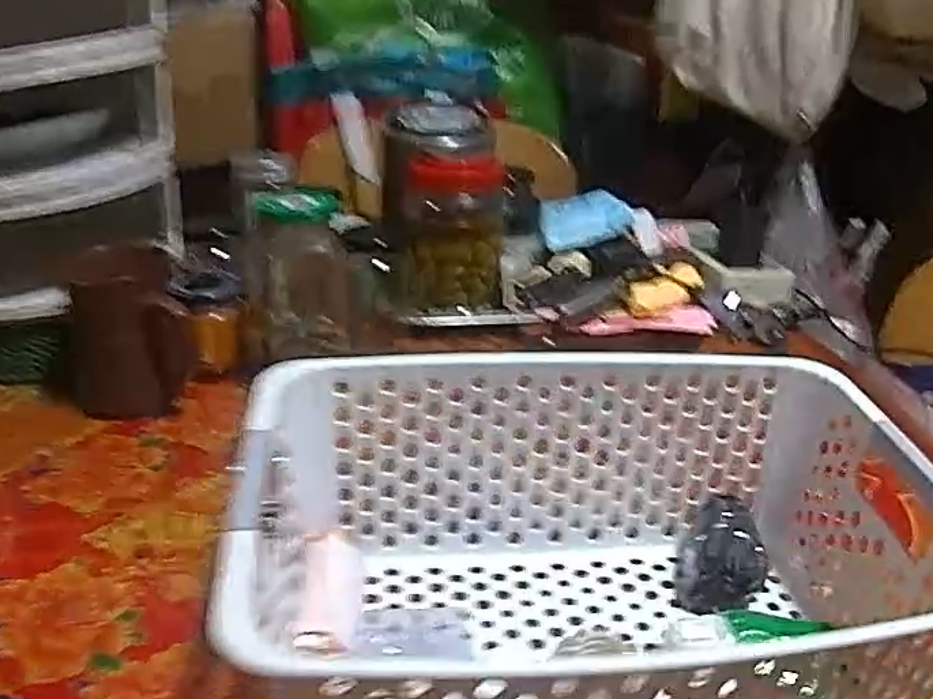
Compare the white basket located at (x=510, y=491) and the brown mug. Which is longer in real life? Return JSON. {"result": "white basket"}
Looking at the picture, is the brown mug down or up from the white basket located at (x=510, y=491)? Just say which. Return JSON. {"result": "up"}
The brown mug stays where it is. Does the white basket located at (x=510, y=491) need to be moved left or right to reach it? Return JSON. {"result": "left"}
